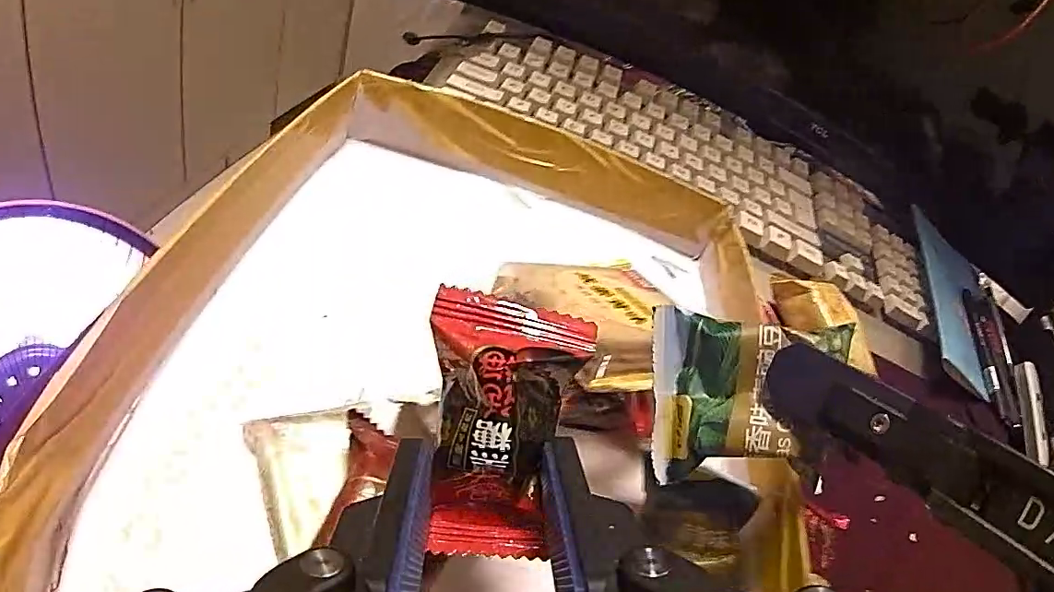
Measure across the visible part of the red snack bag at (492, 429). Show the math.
Physical size ≈ 5.2 cm
Edge pixels: (468, 552), (518, 303)
Apparent size = sqrt((518 - 468)^2 + (552 - 303)^2) = 254 px
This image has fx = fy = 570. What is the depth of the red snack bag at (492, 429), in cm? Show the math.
Depth = focal length * physical size / apparent size = 570 * 5.2 / 254 = 11.7 cm
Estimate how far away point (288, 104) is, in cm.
147.1
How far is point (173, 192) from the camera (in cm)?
115.3
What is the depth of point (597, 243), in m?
0.297
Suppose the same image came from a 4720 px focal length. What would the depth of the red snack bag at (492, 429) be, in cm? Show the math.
Depth = focal length * physical size / apparent size = 4720 * 5.2 / 254 = 96.6 cm
